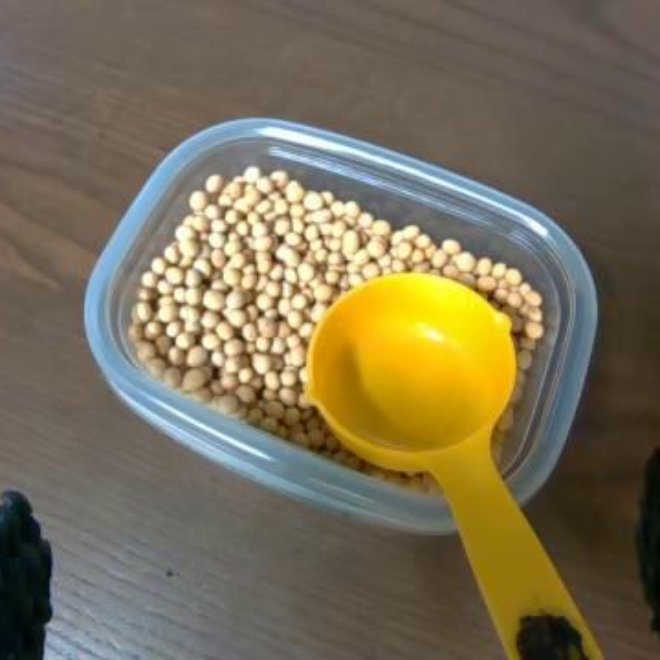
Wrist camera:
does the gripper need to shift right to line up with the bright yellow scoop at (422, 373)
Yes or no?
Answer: Yes
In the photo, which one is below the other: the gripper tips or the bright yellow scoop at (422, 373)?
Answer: The gripper tips
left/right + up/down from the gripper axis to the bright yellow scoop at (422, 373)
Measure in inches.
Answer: Right: 1.4 in and down: 1.3 in
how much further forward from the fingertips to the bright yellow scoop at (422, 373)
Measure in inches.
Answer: 4.5 in
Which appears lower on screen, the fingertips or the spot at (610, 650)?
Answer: The spot at (610, 650)
